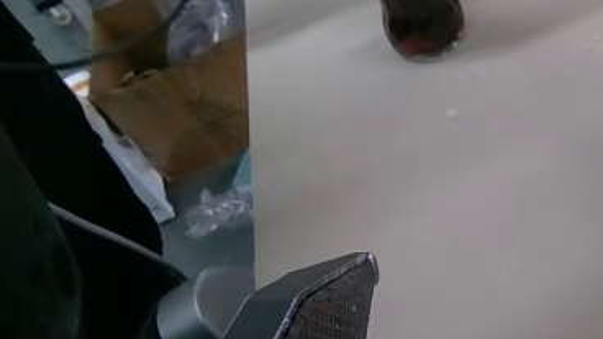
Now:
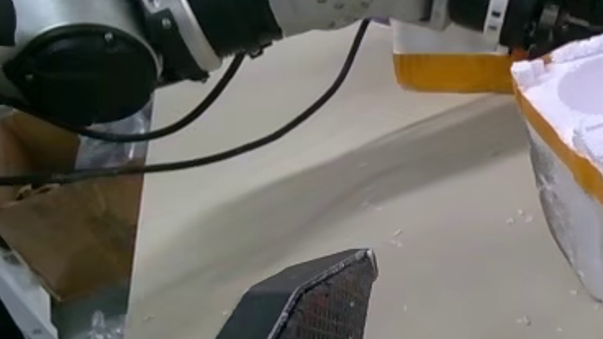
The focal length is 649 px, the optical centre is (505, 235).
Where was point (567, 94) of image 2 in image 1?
out of view
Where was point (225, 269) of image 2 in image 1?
[328, 106]
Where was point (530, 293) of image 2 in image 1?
out of view
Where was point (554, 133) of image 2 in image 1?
out of view
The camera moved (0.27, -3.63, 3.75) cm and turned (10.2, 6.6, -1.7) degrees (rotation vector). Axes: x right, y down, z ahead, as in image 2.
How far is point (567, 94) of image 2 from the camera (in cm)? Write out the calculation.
In image 1: out of view, so can't triangulate
Depth by eye ≈ 32.8 cm
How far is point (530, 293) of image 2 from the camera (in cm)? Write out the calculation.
In image 1: out of view, so can't triangulate
Depth by eye ≈ 35.3 cm
